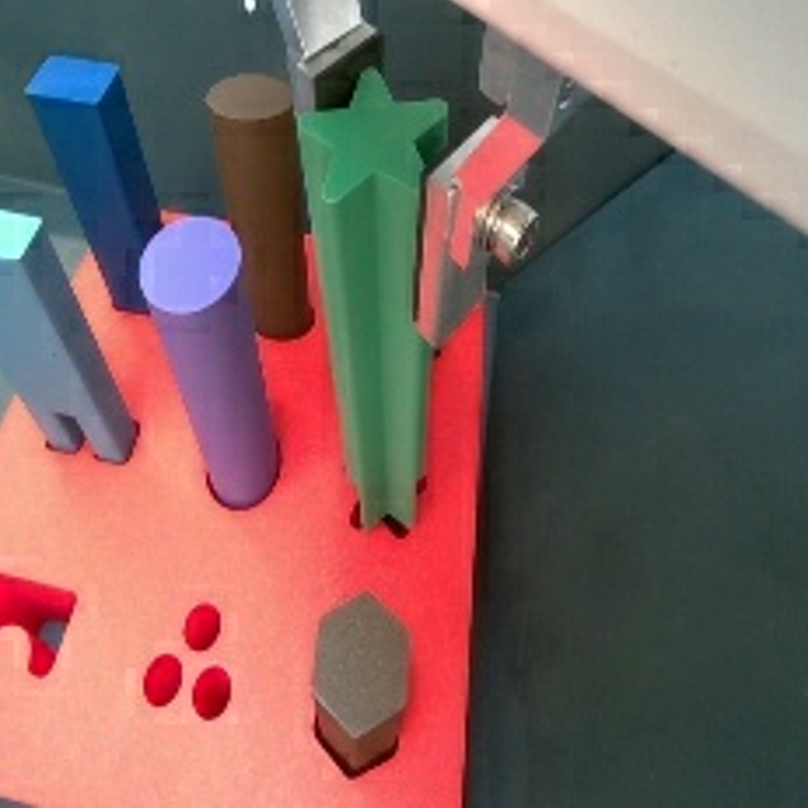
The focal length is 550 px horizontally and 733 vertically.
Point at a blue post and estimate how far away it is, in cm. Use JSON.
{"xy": [82, 106], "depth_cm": 21.3}
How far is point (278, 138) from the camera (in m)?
0.21
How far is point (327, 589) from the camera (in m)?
0.23
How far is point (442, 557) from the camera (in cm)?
23.4
